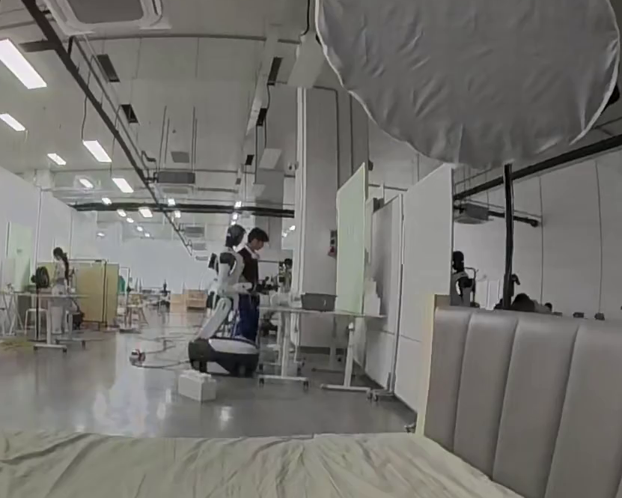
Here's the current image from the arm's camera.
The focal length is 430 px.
What's the depth to the spot at (525, 347)?
[1] 76cm [2] 39cm
=> 1
Less than 300cm between the lens and the spot at (138, 54)?
[1] No [2] Yes
=> 1
Depth estimate for the spot at (291, 389), please.
[1] 1733cm [2] 170cm [3] 799cm [4] 369cm
=> 4
How long would a straight line from the spot at (525, 347) to the spot at (449, 214) be?
[1] 404cm [2] 207cm
=> 2
Depth-wise, the spot at (540, 352) or the spot at (449, 214): which comes first?
[1] the spot at (540, 352) [2] the spot at (449, 214)
=> 1
